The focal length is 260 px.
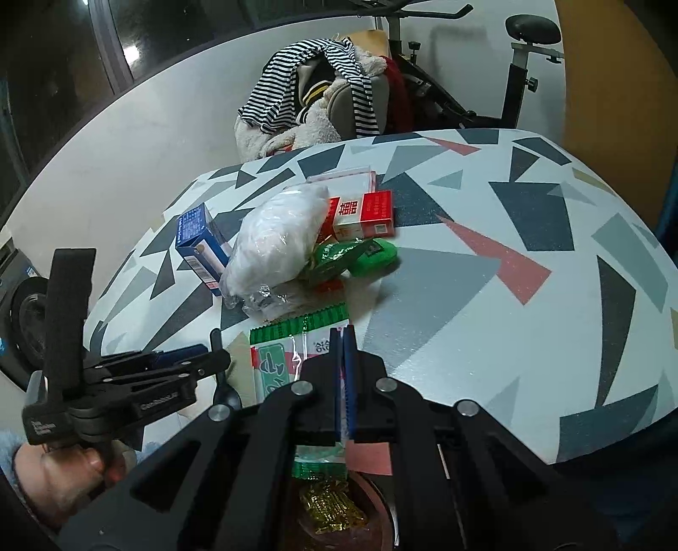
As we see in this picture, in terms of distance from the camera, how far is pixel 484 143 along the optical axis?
38.4 centimetres

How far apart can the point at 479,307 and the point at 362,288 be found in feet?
0.33

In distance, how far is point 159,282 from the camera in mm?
336

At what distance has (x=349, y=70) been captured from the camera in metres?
0.63

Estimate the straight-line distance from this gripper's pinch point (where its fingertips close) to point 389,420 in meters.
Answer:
0.06

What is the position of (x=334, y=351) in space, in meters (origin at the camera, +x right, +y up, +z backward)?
(-0.002, -0.032, -0.102)

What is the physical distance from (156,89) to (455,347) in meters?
1.30

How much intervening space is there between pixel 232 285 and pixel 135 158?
3.600 feet

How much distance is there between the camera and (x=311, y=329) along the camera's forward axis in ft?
0.46

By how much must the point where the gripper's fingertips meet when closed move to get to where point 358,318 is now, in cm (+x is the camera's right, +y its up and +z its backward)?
(1.4, -0.1, -7.8)

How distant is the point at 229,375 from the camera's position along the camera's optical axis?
0.20 m

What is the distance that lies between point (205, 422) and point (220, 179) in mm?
669

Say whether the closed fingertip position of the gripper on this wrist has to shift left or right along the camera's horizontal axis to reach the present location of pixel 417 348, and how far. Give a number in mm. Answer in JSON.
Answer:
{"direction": "right", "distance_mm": 54}

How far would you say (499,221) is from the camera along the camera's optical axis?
0.781ft

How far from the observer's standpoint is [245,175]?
1.827 ft

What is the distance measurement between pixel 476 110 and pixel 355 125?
750 millimetres

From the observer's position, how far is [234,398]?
0.18 m

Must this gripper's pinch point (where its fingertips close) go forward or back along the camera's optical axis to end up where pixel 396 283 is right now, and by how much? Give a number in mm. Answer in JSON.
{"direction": "forward", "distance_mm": 93}

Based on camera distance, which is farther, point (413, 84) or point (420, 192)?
point (413, 84)

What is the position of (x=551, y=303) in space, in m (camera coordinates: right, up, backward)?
(0.172, -0.026, -0.158)

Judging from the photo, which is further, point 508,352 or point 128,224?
point 128,224

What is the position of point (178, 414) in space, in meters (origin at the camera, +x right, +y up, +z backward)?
(-0.155, -0.137, -0.188)

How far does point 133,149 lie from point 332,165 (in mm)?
991

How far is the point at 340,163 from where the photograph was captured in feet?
1.47

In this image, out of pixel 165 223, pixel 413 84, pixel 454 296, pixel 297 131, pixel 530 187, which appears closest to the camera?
pixel 454 296

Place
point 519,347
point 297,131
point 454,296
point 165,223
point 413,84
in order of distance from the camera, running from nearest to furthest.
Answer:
point 519,347, point 454,296, point 165,223, point 297,131, point 413,84

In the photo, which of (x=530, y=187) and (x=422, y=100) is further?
(x=422, y=100)
